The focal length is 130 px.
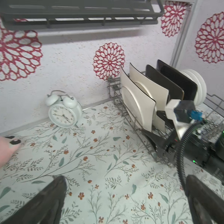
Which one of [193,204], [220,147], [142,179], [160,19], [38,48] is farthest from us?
[160,19]

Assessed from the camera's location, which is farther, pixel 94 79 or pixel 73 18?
pixel 94 79

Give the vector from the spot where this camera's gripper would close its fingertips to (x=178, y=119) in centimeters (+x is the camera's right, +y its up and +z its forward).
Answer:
(11.3, 3.6, 12.5)

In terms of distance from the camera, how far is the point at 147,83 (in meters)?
0.394

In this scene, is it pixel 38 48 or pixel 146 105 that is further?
pixel 38 48

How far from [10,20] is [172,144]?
44.6 centimetres

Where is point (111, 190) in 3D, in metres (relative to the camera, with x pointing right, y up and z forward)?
(0.002, -0.217, 0.373)

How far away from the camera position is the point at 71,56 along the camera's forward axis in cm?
51.3

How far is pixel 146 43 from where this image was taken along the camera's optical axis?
0.633 meters

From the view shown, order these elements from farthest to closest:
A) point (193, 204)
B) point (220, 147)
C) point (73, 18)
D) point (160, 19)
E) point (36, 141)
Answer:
point (160, 19) > point (36, 141) > point (73, 18) > point (220, 147) > point (193, 204)

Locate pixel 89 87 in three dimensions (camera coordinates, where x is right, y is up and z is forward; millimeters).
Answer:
(-106, 114, 630)

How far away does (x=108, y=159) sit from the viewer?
44.1 centimetres

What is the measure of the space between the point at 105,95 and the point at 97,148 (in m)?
0.312

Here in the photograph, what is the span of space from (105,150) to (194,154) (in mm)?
299

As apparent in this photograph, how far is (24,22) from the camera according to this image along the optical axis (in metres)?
0.322

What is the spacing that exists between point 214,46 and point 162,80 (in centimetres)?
42.7

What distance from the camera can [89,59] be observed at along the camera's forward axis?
55.2cm

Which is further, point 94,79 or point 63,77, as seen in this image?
point 94,79

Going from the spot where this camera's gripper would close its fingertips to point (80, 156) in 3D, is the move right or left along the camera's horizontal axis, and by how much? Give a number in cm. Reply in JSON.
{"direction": "left", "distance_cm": 11.8}

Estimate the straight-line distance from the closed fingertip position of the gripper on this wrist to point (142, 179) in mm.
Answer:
342

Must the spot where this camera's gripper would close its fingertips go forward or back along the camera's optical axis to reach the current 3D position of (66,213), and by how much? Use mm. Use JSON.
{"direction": "back", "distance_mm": 24}

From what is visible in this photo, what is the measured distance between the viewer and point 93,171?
1.359 ft

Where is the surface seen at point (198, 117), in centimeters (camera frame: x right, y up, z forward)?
(15.3, -0.9, 20.3)

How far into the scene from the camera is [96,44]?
527 mm

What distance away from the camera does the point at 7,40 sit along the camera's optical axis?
0.410 m

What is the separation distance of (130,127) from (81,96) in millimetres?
278

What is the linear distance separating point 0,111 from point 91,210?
0.461 meters
